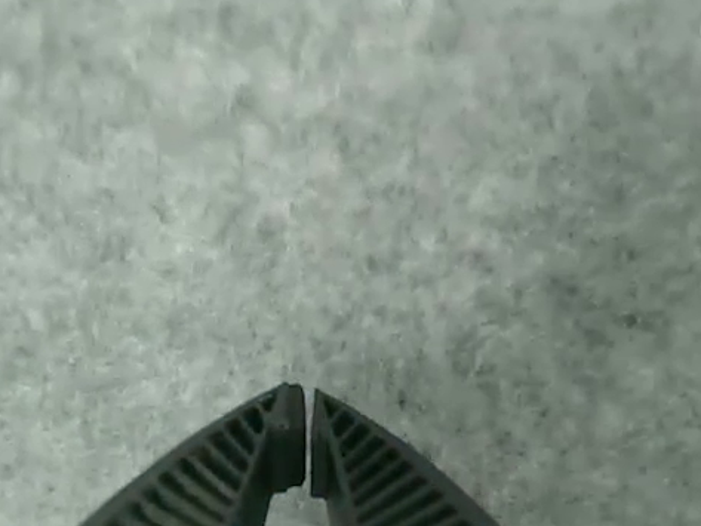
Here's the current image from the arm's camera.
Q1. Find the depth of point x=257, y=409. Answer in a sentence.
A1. It's roughly 122 mm from the lens.

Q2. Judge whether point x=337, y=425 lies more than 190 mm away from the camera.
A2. nope

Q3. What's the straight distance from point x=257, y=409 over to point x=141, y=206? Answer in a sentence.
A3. It comes to 63 mm.

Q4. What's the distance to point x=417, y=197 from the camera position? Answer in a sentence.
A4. The depth is 159 mm.

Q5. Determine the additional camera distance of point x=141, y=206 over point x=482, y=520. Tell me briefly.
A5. Looks like 65 mm.

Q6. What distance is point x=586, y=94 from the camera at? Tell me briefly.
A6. About 166 mm.

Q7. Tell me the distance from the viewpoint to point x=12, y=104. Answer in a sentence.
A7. The camera is 164 mm from point x=12, y=104.

